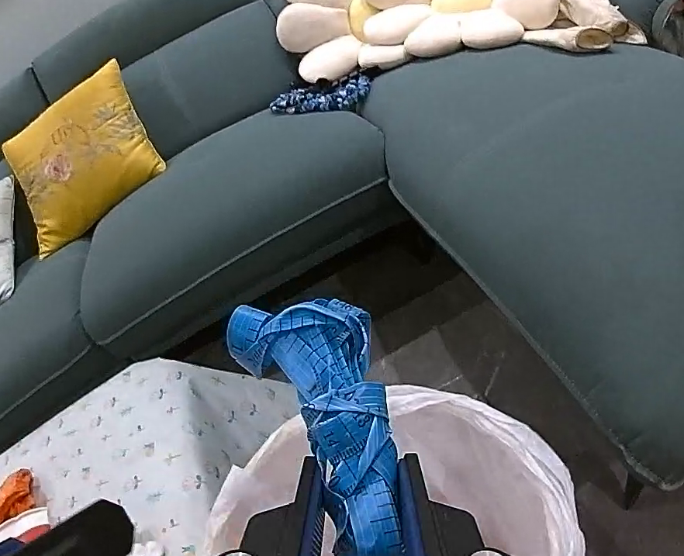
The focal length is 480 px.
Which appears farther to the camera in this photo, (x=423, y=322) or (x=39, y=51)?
(x=39, y=51)

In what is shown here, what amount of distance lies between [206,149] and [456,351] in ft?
2.488

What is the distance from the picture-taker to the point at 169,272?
89.8 centimetres

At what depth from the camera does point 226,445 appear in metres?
0.476

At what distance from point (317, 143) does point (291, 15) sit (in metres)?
0.546

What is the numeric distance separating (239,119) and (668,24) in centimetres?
121.4

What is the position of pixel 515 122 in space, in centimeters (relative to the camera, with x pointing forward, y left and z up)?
(73.7, -28.0, 26.7)

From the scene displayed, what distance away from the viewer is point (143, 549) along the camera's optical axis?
0.354 metres

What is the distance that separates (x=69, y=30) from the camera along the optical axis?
1.233m

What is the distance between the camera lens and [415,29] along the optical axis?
44.42 inches

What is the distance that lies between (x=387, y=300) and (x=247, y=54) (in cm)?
81.3

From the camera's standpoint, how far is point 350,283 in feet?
4.058

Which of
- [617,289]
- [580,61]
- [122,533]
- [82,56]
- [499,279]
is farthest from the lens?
[82,56]

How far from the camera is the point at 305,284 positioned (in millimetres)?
1291

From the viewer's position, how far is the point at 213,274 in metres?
0.917

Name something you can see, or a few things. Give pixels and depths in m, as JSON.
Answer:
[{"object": "crumpled blue tape measure", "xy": [350, 421], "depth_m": 0.120}]

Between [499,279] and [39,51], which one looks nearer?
[499,279]

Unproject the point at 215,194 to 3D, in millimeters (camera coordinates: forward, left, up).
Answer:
(954, 257, 175)
